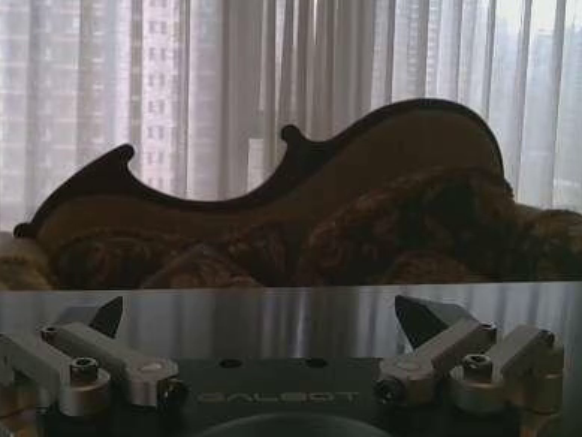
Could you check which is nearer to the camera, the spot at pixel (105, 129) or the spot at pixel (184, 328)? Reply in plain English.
The closer one is the spot at pixel (184, 328).
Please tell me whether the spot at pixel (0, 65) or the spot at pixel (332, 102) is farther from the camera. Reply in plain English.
The spot at pixel (332, 102), it's more distant.
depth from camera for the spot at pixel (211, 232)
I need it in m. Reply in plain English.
The camera is 1.8 m from the spot at pixel (211, 232).
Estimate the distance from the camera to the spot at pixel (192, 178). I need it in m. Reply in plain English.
The spot at pixel (192, 178) sits about 2.5 m away.
